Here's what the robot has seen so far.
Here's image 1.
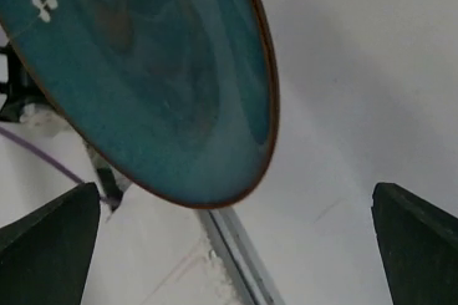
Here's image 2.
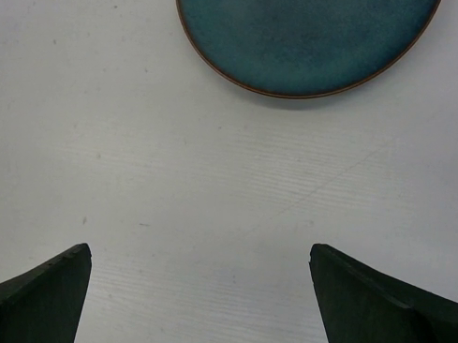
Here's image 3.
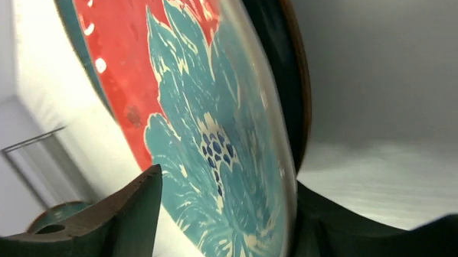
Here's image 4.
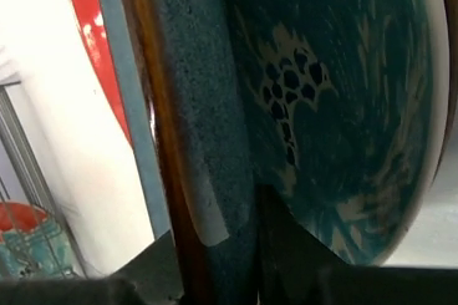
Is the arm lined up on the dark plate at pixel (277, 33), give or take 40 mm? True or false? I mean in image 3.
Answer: false
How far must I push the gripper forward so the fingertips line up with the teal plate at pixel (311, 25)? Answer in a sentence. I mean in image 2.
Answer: Projected onto the approach axis, the distance from the fingertips to the teal plate at pixel (311, 25) comes to 228 mm.
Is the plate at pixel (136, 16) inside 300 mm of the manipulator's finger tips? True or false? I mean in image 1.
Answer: true
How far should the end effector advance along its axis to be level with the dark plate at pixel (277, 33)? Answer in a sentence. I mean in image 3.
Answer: Moving straight along its axis, the tool tip reaches the level of the dark plate at pixel (277, 33) after 7 mm.
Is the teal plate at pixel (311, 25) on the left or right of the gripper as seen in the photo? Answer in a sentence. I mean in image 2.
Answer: The teal plate at pixel (311, 25) lies to the gripper's right.
